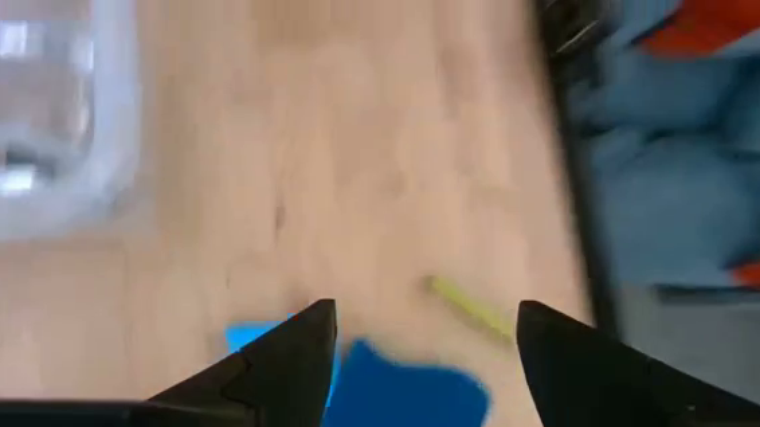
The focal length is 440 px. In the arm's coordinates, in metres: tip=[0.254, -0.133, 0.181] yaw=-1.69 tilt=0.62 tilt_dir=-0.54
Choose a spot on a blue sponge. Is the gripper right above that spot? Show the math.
Blue sponge: pixel (407, 410)
Spot straight below the gripper: (315, 331)
Gap right in the image ≈ 0.061 m
Gap up in the image ≈ -0.051 m
Image right, in the arm's axes = (cos(yaw), sin(yaw)) = (cos(-1.69), sin(-1.69)) = (-0.119, -0.993)
Image up, in the arm's axes = (-sin(yaw), cos(yaw)) = (0.993, -0.119)
Move = gap right · image right + gap up · image up = 0.061 · (-0.119, -0.993) + (-0.051) · (0.993, -0.119) = (-0.058, -0.055) m
New position = tip + move = (0.254, -0.133) + (-0.058, -0.055) = (0.196, -0.188) m
Length of the move = √((-0.058)² + (-0.055)²) = 0.080 m
Lined up (within 0.02 m)? 0.080 ≥ 0.02, so no
